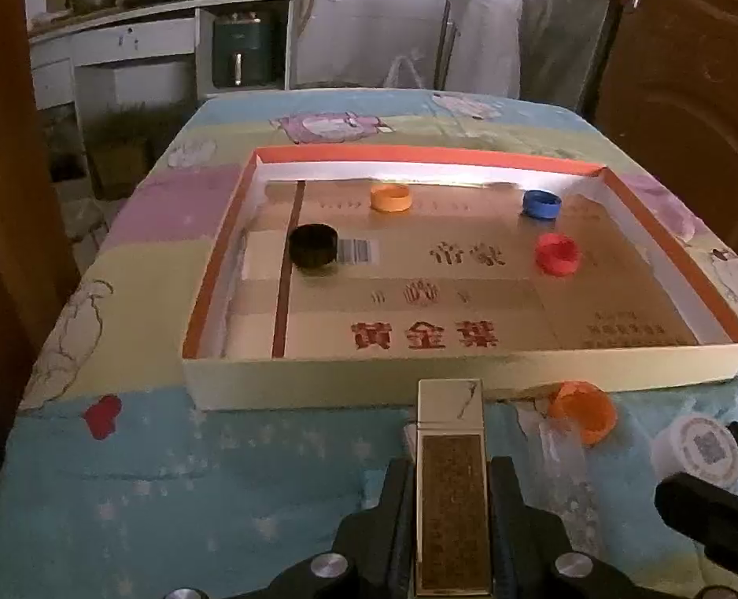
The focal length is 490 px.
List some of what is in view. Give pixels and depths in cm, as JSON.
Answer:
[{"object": "black cap", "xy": [311, 248], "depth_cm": 28.1}, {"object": "blue cap", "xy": [541, 205], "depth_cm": 34.5}, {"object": "cartoon-print cloth", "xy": [207, 467], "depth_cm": 18.6}, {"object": "shallow cardboard tray", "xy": [459, 303], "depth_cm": 26.9}, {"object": "red cap", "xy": [559, 254], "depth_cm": 29.0}, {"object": "orange cap", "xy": [390, 196], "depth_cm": 34.8}]

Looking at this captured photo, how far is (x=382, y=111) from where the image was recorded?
0.552 meters

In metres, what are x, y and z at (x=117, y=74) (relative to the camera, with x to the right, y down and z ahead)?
(-1.080, -0.943, 1.661)

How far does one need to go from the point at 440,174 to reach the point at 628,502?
0.951 ft

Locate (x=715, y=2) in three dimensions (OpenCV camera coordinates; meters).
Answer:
(0.592, -0.580, 0.592)

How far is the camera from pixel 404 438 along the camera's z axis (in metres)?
0.199

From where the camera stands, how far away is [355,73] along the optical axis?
1983mm

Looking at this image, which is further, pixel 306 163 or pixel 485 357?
pixel 306 163

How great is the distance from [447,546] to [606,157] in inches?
20.99

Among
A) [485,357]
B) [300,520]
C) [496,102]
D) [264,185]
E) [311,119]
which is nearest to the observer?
[300,520]

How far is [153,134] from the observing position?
1724mm

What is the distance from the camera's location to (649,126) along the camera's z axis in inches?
34.11

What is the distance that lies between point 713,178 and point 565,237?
0.618 meters

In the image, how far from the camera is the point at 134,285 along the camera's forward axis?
0.903 feet

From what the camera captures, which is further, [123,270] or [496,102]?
[496,102]

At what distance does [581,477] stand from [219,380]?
0.153 m

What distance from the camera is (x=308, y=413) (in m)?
0.210

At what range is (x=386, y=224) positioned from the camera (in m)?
0.327
